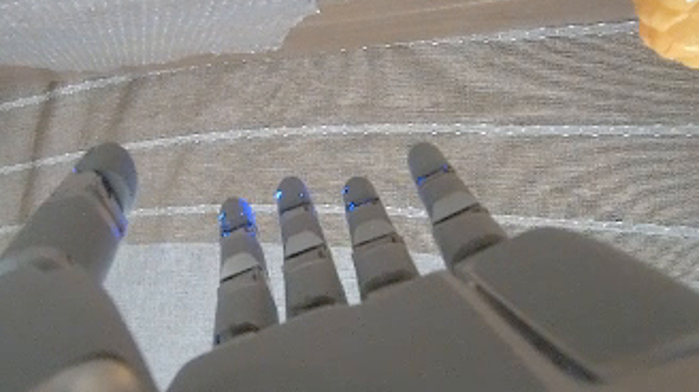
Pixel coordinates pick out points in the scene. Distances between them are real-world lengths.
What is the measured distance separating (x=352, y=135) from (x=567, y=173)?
0.892ft

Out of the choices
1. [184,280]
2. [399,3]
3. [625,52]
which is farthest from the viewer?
[184,280]

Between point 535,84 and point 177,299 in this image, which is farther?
point 177,299

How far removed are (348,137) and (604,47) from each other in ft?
1.035

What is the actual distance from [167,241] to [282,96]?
0.305m

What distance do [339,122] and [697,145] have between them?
413 mm

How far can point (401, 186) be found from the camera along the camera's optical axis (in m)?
0.690

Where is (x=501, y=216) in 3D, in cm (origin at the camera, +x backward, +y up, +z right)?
(-67.6, -2.4, 19.2)

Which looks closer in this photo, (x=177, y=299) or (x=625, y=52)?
(x=625, y=52)

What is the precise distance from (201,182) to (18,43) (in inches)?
13.38

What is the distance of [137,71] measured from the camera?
732 millimetres

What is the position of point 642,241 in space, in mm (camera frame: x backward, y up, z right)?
(-651, -51, 343)

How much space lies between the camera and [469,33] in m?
0.618

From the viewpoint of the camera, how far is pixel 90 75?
750mm

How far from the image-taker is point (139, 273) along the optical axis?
78.9 cm

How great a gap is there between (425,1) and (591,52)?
0.929ft

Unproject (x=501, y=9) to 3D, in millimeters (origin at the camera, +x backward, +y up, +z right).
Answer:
(-497, 167, 142)

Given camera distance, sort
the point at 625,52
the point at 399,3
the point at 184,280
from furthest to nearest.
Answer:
the point at 184,280
the point at 625,52
the point at 399,3

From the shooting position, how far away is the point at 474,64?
650 mm

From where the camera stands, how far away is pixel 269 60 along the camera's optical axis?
0.695 meters

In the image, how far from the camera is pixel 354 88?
2.233ft

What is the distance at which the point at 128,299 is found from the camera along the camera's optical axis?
0.801m
